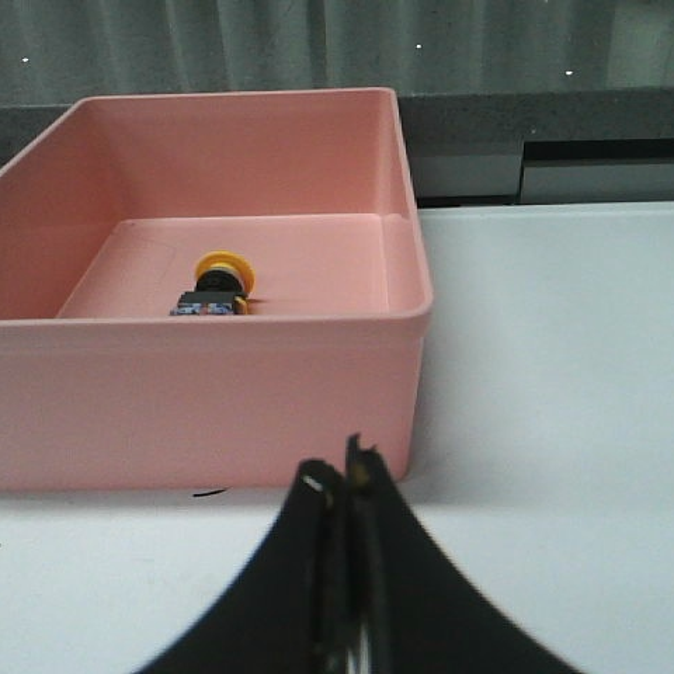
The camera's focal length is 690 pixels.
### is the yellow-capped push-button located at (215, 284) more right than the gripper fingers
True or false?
false

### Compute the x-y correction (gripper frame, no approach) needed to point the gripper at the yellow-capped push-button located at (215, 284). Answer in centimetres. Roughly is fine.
left by 8; down by 6

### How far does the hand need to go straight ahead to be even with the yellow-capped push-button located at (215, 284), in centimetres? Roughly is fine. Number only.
31

